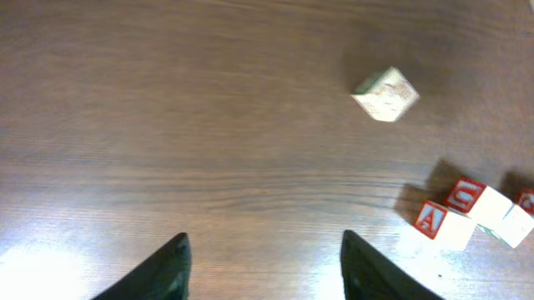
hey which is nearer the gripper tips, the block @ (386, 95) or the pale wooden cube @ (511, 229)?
block
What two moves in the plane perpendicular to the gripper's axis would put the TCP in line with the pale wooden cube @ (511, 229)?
218 mm to the right, 97 mm down
